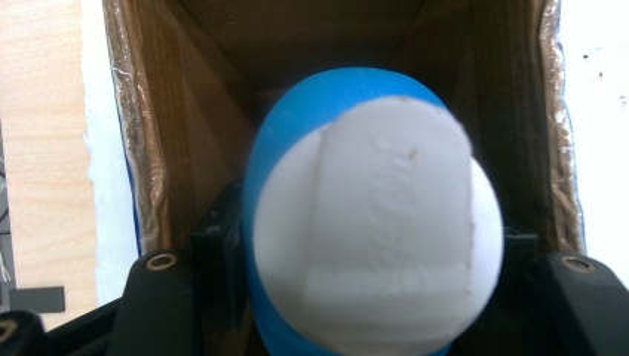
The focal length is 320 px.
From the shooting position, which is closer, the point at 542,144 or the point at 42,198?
the point at 542,144

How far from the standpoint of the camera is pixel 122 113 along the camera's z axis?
7.3 cm

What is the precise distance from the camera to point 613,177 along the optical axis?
23.0 centimetres

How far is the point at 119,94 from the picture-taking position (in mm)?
73

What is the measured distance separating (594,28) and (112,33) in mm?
301

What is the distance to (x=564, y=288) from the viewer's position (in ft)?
0.191

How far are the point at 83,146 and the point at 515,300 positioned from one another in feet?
0.988

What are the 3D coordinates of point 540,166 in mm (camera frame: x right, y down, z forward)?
(53, -3, 75)

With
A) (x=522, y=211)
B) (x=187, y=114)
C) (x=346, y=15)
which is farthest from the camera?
(x=346, y=15)

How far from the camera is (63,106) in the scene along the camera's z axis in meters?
0.258

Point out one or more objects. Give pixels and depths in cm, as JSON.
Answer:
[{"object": "cardboard box", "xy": [178, 149], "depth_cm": 9.2}]

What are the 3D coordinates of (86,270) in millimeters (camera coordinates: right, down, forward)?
(-185, 75, 259)

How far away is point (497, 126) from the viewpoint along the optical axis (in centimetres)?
9.0

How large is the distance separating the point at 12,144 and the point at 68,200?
0.219 ft

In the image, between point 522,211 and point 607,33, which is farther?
point 607,33

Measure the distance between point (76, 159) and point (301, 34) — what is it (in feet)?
0.736

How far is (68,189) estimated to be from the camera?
0.260 meters

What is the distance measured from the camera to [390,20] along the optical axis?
0.128 m
